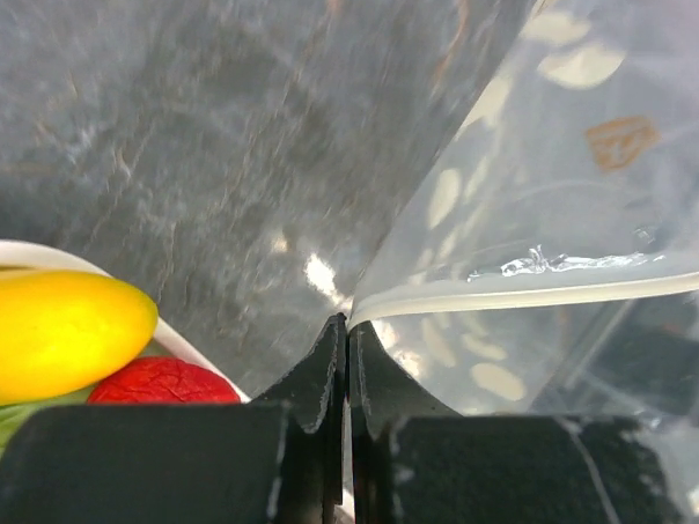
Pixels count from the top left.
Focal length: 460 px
Now determine: pixel (x=8, y=72) or pixel (x=669, y=20), which is farther from the camera? Pixel (x=669, y=20) is further away.
Along the viewing direction, how far away is pixel (x=94, y=331)? Its depth is about 7.0 in.
By what amount is pixel (x=337, y=106) deeper than pixel (x=109, y=153)? 2.0 in farther.
